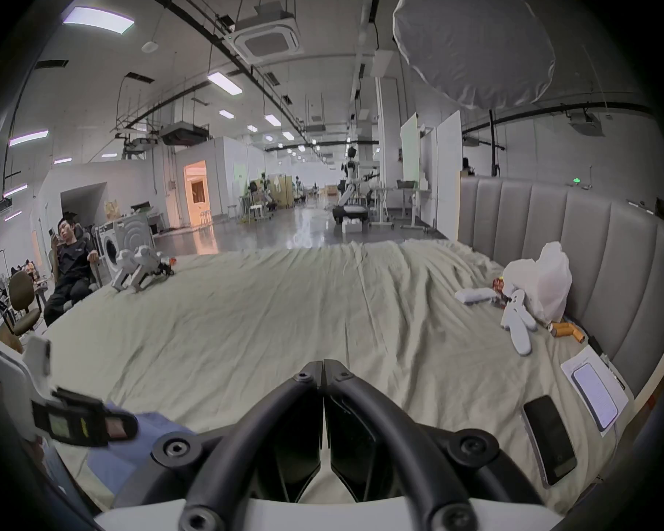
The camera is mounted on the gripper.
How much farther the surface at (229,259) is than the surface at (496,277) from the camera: 0.35 m.
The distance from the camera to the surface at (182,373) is 0.30 m.
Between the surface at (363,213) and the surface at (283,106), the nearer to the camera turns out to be the surface at (363,213).
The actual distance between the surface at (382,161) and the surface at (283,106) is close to 4.15 m.
